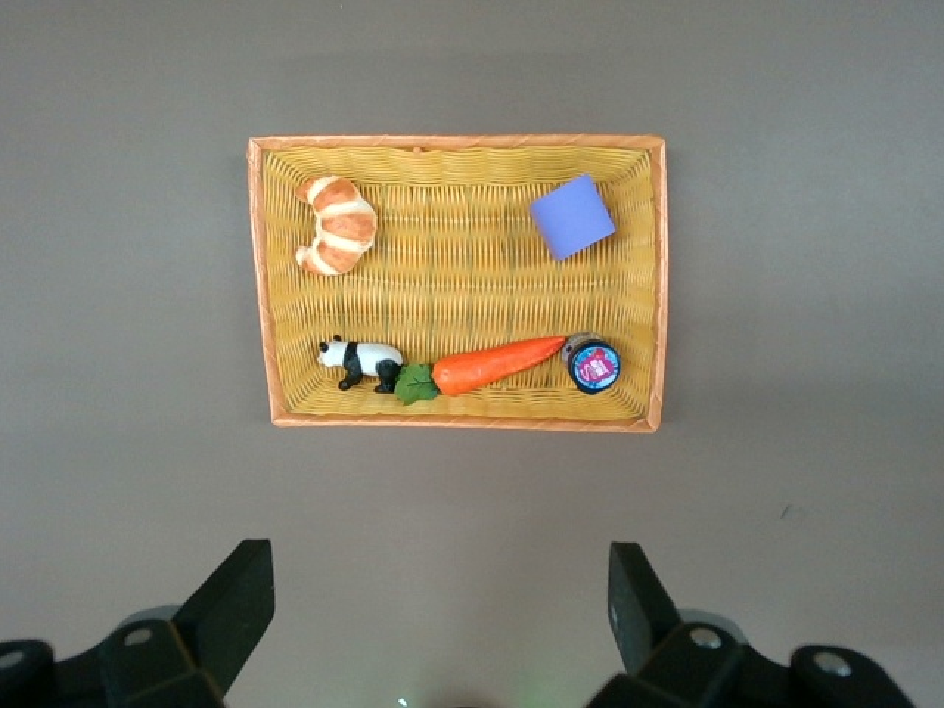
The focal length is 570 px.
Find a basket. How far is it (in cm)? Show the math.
Pixel: (460, 276)
Edge pixels: (257, 283), (665, 283)
Size in the image = 665 − 257 = 408 px
Real size ≈ 39.7 cm
Depth = focal length × real size / size in the image = 570 × 39.7 / 408 = 55.5 cm
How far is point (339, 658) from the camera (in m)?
0.70
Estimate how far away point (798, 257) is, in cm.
59.9
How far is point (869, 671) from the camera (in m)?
0.09
